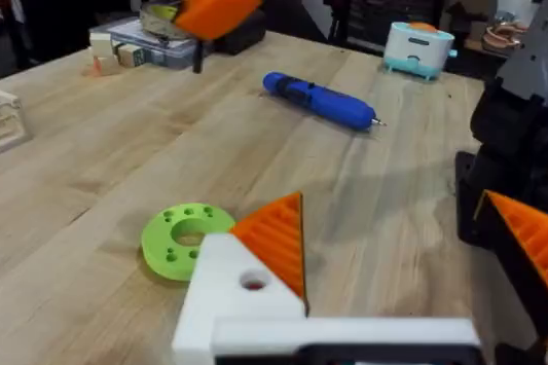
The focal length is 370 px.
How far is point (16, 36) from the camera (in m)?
2.24
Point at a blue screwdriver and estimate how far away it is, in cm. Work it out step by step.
Pixel: (318, 100)
Endpoints: (263, 77), (379, 124)
Size in the image = √((379 - 263)² + (124 - 77)²) = 125 px
True size ≈ 21.3 cm
Distance from the camera = focal length × true size / size in the image = 370 × 21.3 / 125 = 63.0 cm
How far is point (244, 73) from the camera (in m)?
0.72
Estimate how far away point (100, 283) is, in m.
0.32
